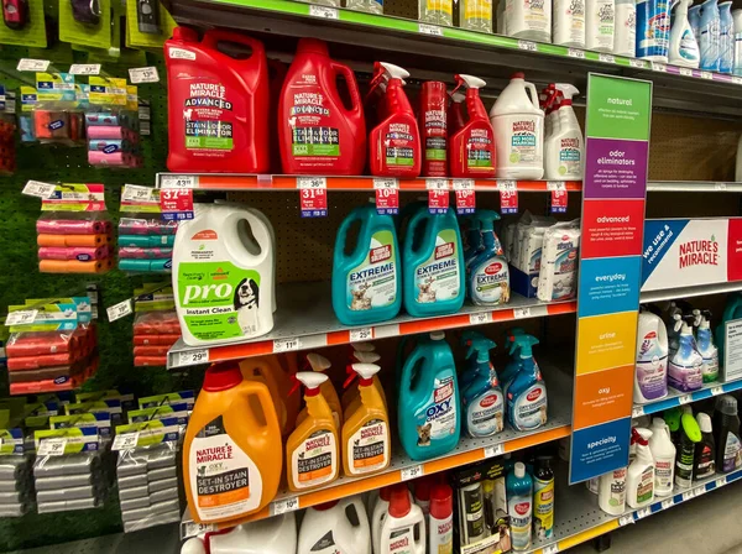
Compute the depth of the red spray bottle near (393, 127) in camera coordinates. 102.2 centimetres.
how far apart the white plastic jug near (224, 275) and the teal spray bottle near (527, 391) 86.4 centimetres.
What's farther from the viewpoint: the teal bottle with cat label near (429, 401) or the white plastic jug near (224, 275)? The teal bottle with cat label.
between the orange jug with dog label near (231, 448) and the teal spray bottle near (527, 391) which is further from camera The teal spray bottle.
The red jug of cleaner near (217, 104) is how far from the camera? 92.0 centimetres.
